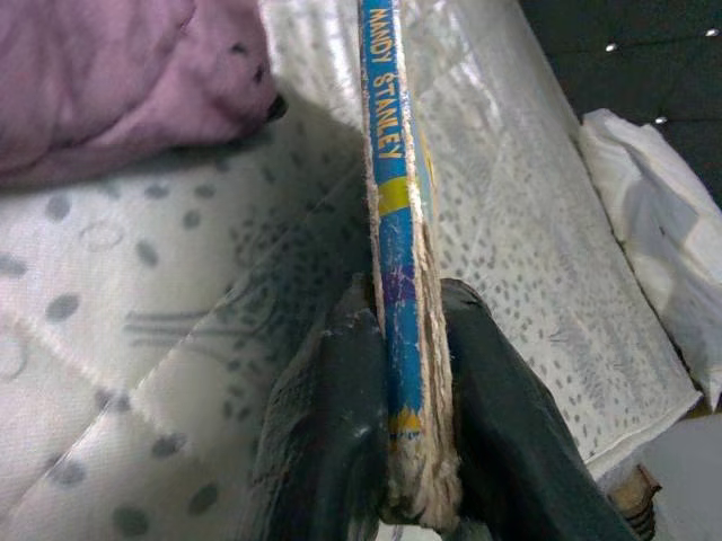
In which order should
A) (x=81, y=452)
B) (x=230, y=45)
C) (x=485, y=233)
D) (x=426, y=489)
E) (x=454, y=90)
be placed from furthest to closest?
(x=454, y=90) → (x=485, y=233) → (x=230, y=45) → (x=81, y=452) → (x=426, y=489)

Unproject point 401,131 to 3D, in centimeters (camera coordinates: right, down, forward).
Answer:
(0.7, -2.6, 8.4)

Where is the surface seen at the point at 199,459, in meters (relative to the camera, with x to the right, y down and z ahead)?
(-0.038, 0.044, 0.105)

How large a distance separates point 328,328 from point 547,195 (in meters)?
0.430

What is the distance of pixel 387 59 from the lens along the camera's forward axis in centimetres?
9.4

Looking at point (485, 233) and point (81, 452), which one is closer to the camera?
point (81, 452)

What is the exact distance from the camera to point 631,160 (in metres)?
0.829

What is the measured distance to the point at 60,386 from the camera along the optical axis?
0.297 ft

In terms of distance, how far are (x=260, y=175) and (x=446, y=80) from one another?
25.7 cm

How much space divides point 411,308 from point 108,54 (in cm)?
7.7

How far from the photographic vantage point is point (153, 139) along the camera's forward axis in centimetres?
10.8

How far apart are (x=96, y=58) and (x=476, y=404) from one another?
0.092 m

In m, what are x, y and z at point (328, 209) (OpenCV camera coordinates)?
(-0.014, -0.024, 0.177)

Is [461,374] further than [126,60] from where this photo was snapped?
No

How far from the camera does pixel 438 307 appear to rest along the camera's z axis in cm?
6.7

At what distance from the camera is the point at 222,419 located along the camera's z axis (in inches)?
4.43

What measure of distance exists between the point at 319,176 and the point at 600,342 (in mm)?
296

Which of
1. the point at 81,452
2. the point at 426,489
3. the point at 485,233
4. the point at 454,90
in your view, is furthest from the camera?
the point at 454,90

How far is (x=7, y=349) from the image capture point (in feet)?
0.285

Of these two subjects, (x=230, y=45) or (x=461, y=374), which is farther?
(x=230, y=45)

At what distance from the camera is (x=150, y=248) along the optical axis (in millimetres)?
116

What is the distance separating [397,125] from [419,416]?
52 mm

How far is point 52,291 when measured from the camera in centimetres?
9.6
